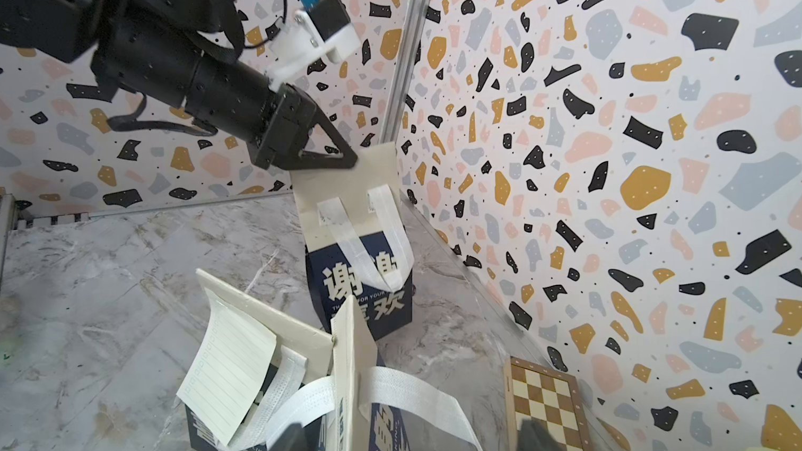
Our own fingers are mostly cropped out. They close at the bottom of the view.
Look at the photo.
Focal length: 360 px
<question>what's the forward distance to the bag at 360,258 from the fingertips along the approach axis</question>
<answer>30.9 cm</answer>
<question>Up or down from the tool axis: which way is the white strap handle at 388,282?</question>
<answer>down</answer>
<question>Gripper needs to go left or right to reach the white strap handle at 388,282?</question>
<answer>left</answer>
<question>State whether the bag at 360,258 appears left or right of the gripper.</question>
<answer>left</answer>
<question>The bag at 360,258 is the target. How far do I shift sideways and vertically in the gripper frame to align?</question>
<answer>left by 6.9 cm / down by 12.4 cm</answer>
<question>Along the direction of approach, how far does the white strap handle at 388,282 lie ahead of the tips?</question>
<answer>31.3 cm</answer>
